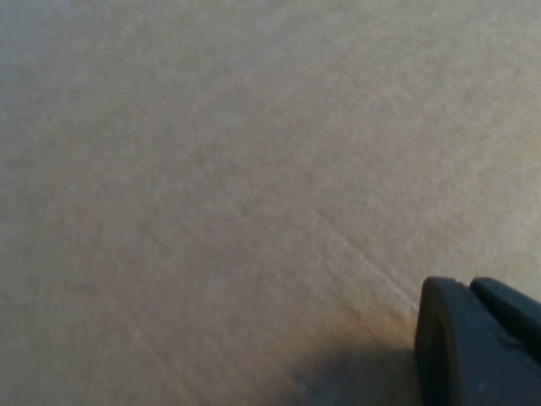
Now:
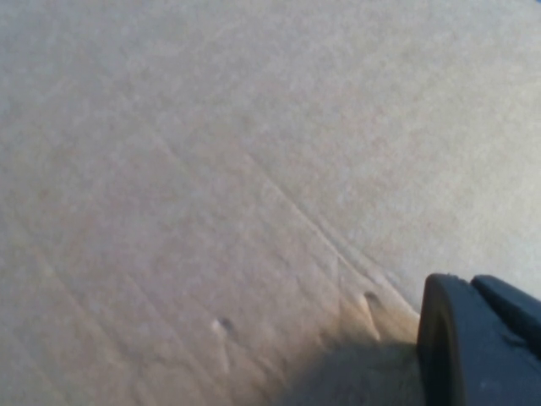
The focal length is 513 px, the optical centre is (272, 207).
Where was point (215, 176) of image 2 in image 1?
[282, 233]
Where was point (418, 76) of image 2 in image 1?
[481, 115]
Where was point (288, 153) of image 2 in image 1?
[353, 204]
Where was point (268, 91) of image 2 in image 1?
[329, 147]
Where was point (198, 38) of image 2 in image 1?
[261, 105]
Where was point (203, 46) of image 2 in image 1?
[266, 112]
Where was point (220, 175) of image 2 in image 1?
[287, 231]
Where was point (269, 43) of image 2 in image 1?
[327, 101]
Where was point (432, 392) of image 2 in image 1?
on the gripper
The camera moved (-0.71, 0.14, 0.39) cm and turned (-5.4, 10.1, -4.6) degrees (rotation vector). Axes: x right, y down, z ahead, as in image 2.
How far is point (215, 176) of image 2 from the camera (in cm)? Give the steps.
In image 1: (282, 233)
Lens distortion: small
Without the rotation = (282, 233) rotated by (5.4, -10.1, 4.6) degrees = (191, 182)
Parallax in x = 191 - 215 = -24 px
Pixels from centre = 191 - 272 = -81 px
Depth = (focal length * move right - pixels from centre * move ahead) / parallax = (513 * (-0.71) - (-81) * 0.39) / (-24) = (-364.23 - (-31.59)) / (-24) = -332.64 / (-24) = 13.9 cm
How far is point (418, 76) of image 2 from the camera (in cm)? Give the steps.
In image 1: (481, 115)
Lens distortion: small
Without the rotation = (481, 115) rotated by (5.4, -10.1, 4.6) degrees = (393, 84)
Parallax in x = 393 - 418 = -25 px
Pixels from centre = 393 - 272 = 121 px
Depth = (focal length * move right - pixels from centre * move ahead) / parallax = (513 * (-0.71) - 121 * 0.39) / (-25) = (-364.23 - 47.19) / (-25) = -411.42 / (-25) = 16.5 cm
